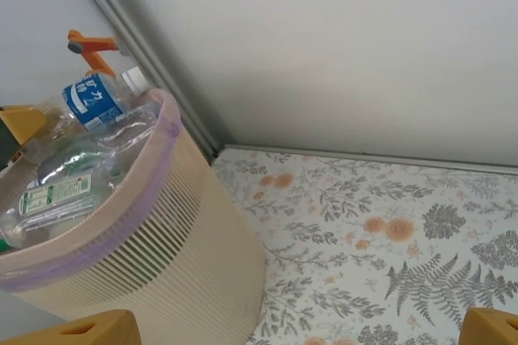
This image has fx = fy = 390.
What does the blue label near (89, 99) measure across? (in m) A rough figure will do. 0.05 metres.
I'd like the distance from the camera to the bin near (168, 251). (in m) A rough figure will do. 0.40 metres.
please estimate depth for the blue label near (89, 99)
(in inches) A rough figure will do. 18 inches.
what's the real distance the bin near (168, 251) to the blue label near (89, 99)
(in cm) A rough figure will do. 21 centimetres.
